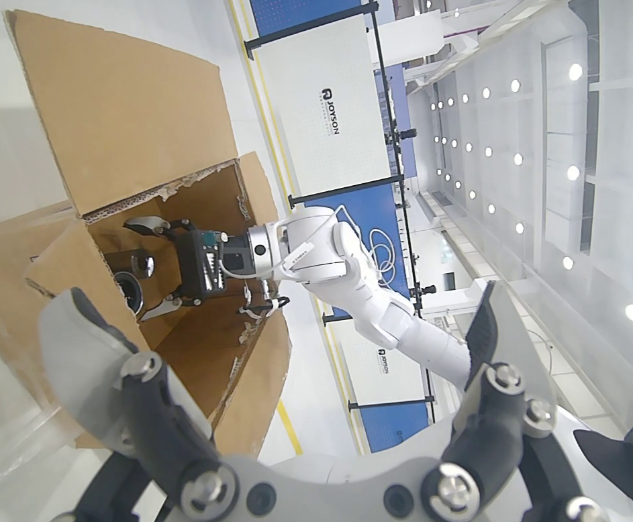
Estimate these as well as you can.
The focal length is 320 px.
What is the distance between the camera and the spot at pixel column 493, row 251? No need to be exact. The range from the camera to the spot at pixel column 493, row 251 is 7.2 metres.
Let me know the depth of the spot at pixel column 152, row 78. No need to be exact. The scene depth at the spot at pixel column 152, row 78 is 0.3 metres.
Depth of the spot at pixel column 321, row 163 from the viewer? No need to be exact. In this image, the depth of the spot at pixel column 321, row 163 is roughly 3.1 metres.
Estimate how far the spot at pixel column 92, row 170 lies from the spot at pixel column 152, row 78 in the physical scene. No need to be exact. The spot at pixel column 92, row 170 lies at a distance from the spot at pixel column 152, row 78 of about 0.1 metres.
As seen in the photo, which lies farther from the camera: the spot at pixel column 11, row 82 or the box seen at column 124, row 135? Of the spot at pixel column 11, row 82 and the box seen at column 124, row 135, the more distant from the viewpoint is the spot at pixel column 11, row 82.
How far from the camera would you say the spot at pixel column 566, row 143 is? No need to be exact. The camera is separated from the spot at pixel column 566, row 143 by 5.1 metres.
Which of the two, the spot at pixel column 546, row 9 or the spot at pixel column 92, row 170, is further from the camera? From the camera's viewpoint, the farther of the spot at pixel column 546, row 9 and the spot at pixel column 92, row 170 is the spot at pixel column 546, row 9.
